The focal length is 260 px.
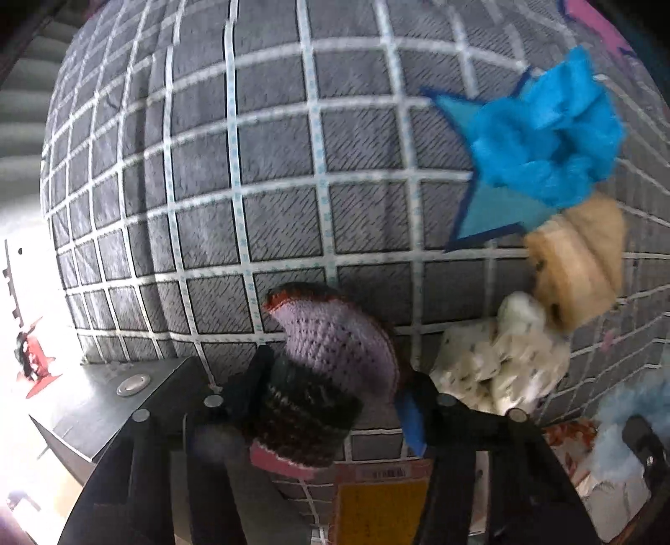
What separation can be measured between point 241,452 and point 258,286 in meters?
0.07

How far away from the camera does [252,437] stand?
2.88 inches

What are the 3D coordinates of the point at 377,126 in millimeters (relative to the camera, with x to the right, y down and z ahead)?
(20, -65, 89)

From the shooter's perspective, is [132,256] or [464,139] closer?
[464,139]

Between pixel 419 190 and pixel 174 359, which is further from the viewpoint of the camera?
pixel 174 359

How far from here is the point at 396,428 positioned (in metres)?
0.13

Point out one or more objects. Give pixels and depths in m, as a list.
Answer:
- bed (251,168): 0.097 m

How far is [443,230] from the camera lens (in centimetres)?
9.9

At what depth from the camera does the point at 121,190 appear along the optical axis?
0.10 metres

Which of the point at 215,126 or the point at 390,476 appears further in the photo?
the point at 390,476

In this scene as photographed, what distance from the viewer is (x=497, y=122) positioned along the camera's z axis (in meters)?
0.07

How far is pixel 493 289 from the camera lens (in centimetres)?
10.5

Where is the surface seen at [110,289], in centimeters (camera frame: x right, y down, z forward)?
(-14.0, 0.2, 12.1)

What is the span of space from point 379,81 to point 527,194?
0.08m

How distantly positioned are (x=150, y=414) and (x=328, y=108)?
132 millimetres

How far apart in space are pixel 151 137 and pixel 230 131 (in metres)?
0.05

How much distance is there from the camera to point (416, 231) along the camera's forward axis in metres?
0.10

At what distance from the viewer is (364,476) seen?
5.91 inches
